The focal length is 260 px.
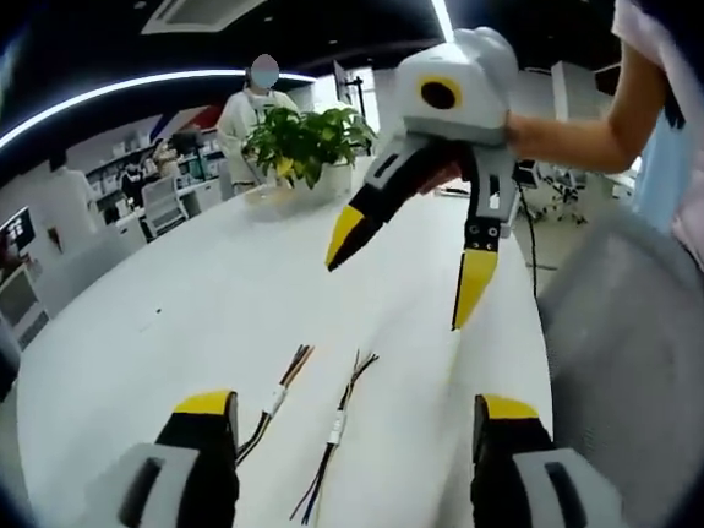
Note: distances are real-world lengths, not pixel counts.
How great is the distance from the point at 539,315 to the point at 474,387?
165 millimetres

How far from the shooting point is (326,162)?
71.2 centimetres

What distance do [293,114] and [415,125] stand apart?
652 millimetres

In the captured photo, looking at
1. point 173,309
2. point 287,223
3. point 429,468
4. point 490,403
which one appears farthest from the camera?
point 287,223

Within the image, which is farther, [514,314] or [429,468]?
[514,314]

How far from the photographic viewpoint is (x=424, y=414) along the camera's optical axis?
0.189 meters

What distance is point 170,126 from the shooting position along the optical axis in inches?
156.46

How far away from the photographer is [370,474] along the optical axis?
0.487 feet

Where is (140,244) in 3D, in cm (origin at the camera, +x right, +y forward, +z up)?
(-244.8, 224.0, 25.8)

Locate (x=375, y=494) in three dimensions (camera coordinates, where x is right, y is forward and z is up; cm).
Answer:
(1.5, 13.3, -16.8)

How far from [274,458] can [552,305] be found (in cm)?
35.7

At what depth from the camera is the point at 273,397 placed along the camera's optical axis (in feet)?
0.695

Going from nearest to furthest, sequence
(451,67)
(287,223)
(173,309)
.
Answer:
(451,67) → (173,309) → (287,223)

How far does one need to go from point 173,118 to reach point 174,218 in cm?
341.9

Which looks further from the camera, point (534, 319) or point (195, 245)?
point (195, 245)

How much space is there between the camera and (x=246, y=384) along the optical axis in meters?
0.238

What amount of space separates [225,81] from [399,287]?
20.013 feet

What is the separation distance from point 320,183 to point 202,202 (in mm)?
2803

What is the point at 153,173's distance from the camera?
288.8 cm

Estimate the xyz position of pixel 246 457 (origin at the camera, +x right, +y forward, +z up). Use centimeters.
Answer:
(-9.3, 16.3, -16.5)

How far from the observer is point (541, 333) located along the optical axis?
238mm

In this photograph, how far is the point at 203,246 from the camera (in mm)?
623

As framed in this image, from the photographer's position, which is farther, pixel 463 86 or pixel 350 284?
pixel 350 284
